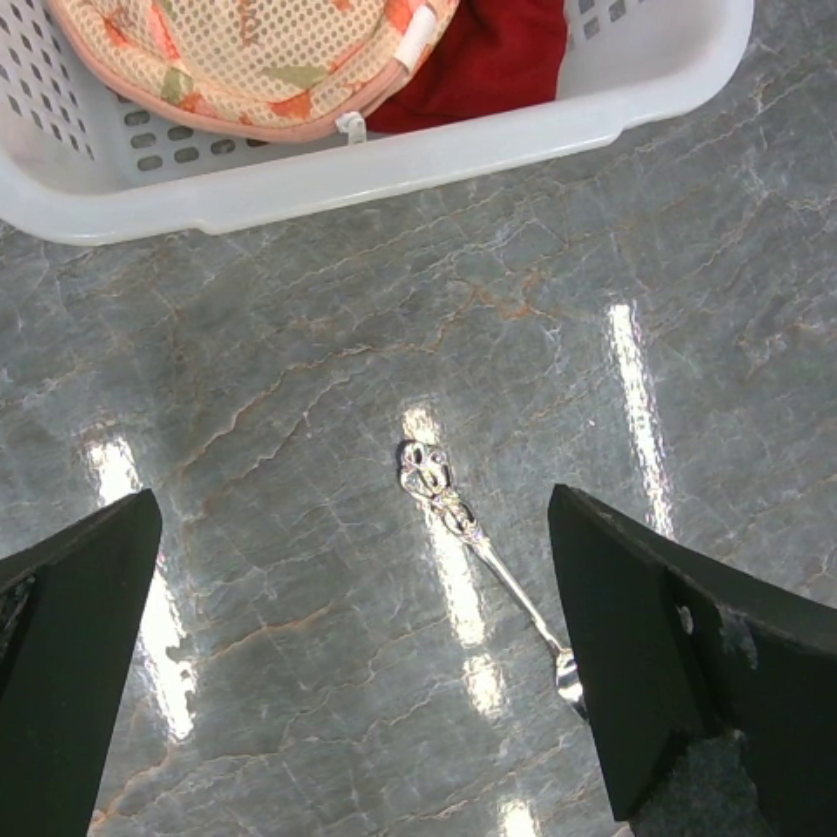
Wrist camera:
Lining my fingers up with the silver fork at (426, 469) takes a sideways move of 33 millimetres right.
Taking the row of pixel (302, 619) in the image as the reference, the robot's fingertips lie above it.
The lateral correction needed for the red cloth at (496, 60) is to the right.
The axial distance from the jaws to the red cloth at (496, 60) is 203 millimetres.
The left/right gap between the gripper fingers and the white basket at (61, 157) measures 100 millimetres left.
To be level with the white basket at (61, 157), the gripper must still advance 137 millimetres.
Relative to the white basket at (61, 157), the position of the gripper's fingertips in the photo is lower.
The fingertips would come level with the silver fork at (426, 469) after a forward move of 109 millimetres.
